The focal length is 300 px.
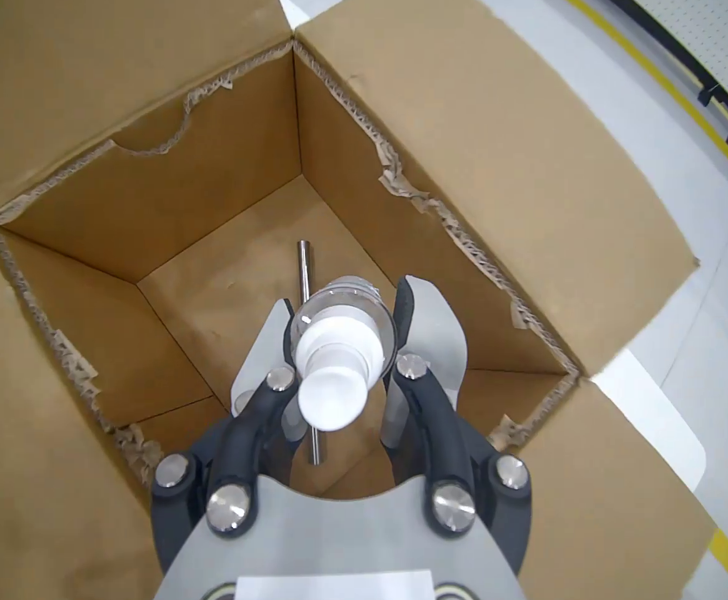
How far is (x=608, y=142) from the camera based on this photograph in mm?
204

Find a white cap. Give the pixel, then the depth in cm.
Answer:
(332, 389), 7.1 cm

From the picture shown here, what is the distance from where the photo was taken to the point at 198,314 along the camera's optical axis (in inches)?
11.98

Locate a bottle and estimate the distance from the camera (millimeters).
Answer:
(352,291), 103 millimeters

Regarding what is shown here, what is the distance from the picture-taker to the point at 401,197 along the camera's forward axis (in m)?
0.215

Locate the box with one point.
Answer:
(365, 128)

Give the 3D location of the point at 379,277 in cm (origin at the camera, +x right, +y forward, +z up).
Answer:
(1.5, 33.9, 2.1)

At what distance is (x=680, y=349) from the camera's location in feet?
3.582

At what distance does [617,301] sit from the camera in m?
0.197

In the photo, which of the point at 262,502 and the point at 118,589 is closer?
the point at 262,502

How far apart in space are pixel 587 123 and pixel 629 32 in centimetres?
227.4

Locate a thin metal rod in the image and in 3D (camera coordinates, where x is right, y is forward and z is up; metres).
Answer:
(305, 259), at (-0.065, 0.323, 0.039)

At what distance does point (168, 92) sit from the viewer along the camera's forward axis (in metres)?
0.176

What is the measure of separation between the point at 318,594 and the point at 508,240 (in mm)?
197

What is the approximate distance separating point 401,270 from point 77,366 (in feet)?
0.809

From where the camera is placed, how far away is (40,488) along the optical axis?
0.451ft

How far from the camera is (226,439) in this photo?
71mm

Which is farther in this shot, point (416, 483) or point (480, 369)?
point (480, 369)

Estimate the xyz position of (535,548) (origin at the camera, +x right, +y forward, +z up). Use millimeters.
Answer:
(95, 166, -138)

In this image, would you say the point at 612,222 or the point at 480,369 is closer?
the point at 612,222
